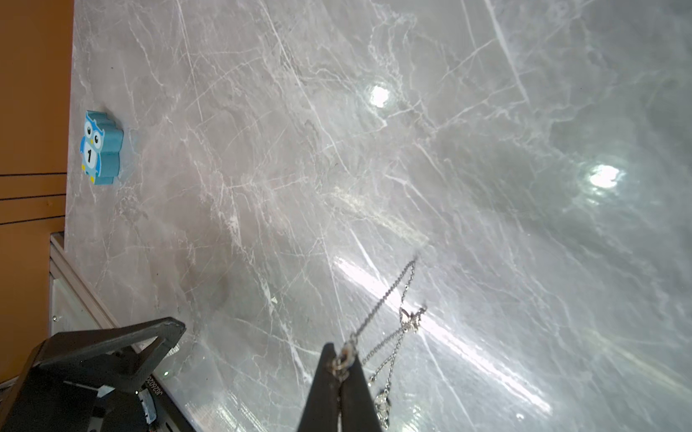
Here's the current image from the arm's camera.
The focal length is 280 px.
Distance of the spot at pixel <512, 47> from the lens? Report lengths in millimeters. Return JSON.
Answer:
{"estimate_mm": 132}
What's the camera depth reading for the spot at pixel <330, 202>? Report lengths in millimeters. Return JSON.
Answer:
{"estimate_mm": 193}
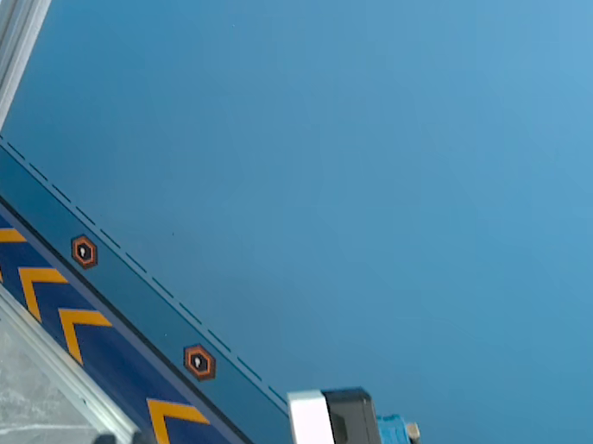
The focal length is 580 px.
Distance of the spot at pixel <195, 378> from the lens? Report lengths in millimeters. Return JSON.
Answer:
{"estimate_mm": 742}
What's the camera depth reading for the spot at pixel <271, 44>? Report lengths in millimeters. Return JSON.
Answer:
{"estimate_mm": 585}
